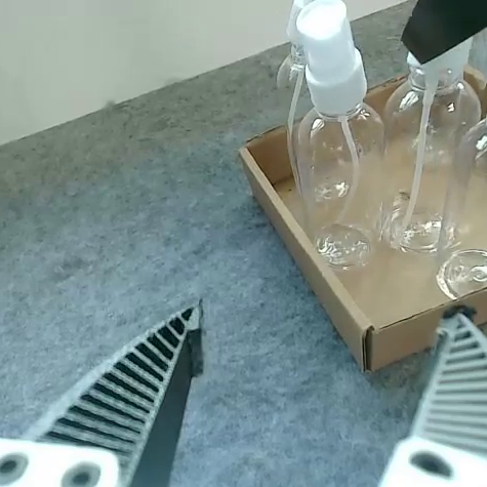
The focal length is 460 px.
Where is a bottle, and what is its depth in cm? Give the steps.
Pixel: (341, 132)
Edge pixels: (298, 134), (383, 134)
Apparent size = 383 − 298 = 85 px
Actual size ≈ 3.6 cm
Depth = focal length × actual size ÷ apparent size = 460 × 3.6 ÷ 85 = 19.5 cm
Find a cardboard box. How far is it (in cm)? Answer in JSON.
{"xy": [384, 307], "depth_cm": 24.2}
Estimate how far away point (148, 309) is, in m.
0.280
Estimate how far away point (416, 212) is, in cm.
27.5
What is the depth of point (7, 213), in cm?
37.8
